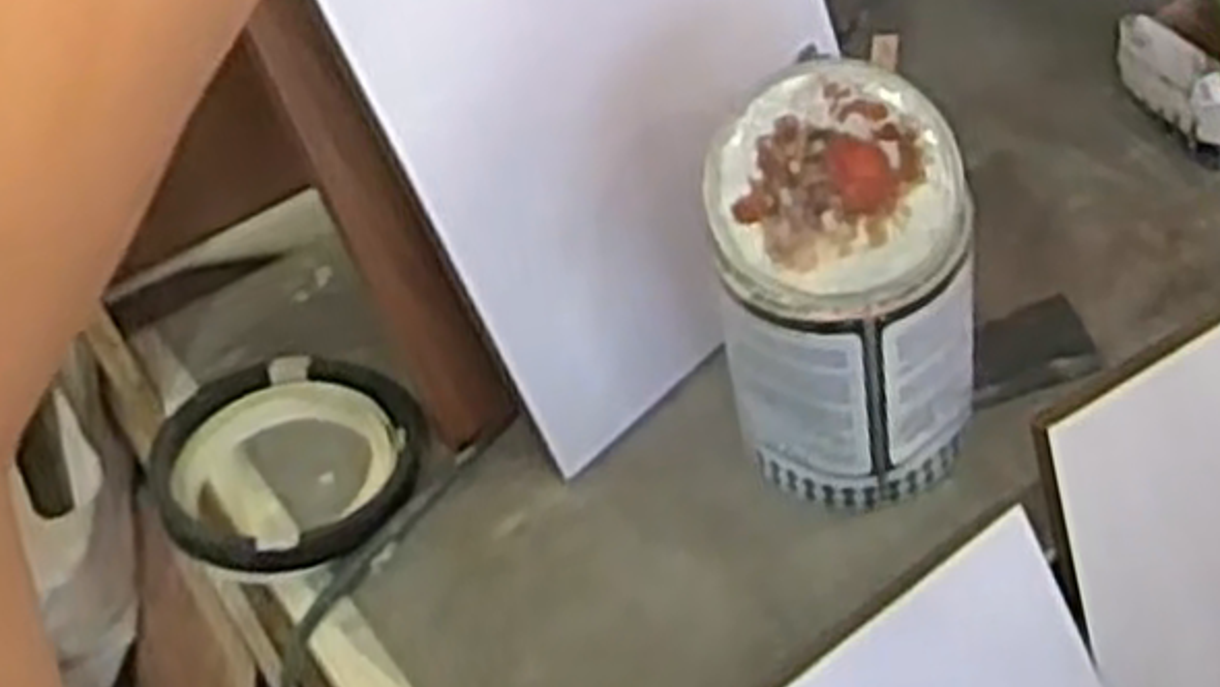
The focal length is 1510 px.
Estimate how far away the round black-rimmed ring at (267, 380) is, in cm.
105.1
